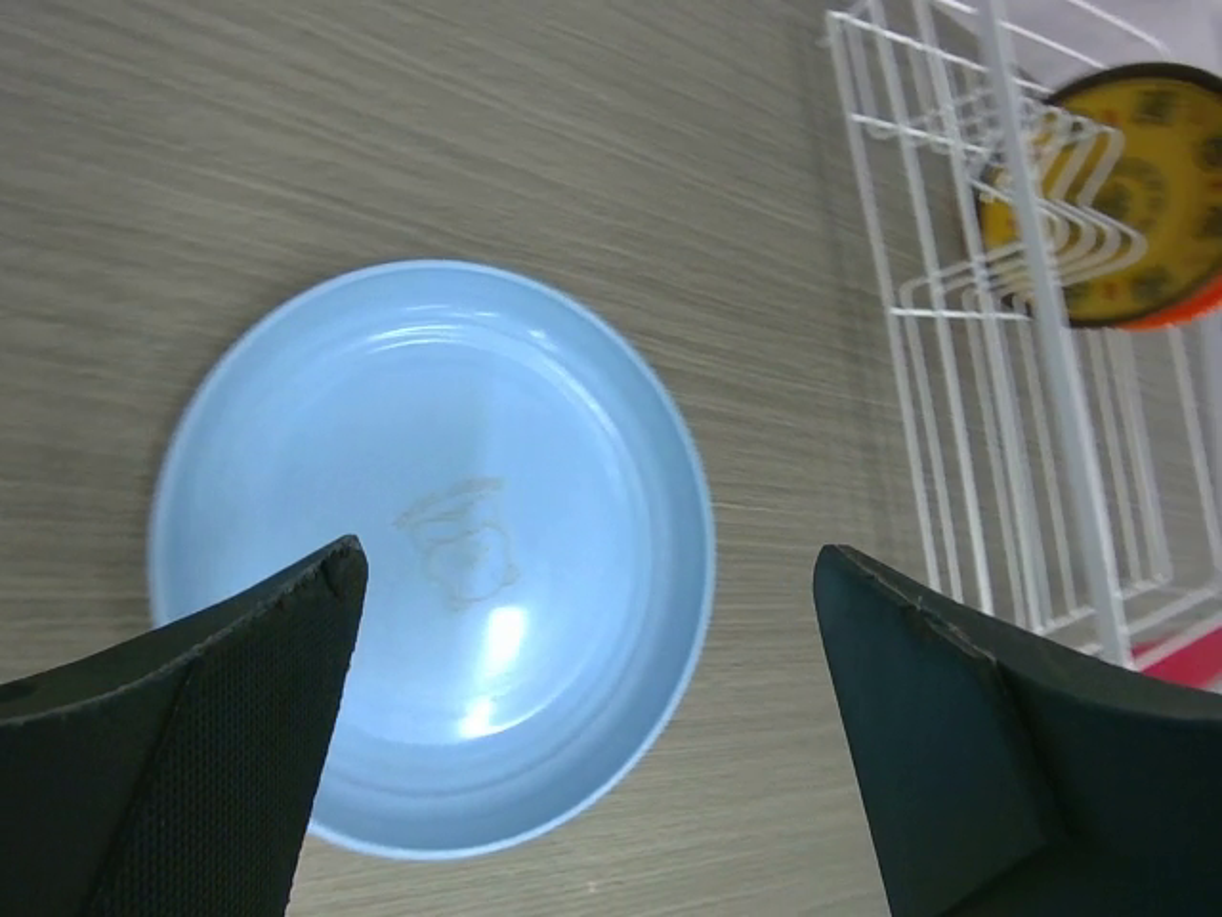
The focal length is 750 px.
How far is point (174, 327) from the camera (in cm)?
23.8
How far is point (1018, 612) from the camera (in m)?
0.462
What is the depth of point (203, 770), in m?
0.087
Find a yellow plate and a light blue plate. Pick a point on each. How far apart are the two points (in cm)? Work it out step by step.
Yellow plate: pixel (1159, 190), depth ≈ 42.3 cm
Light blue plate: pixel (443, 411), depth ≈ 27.6 cm
Difference in the image plane ≈ 39.9 cm
Depth difference = 42.3 − 27.6 = 14.7 cm
Total distance = √(difference in the image plane² + depth difference²) = √(39.9² + 14.7²) = 42.5 cm
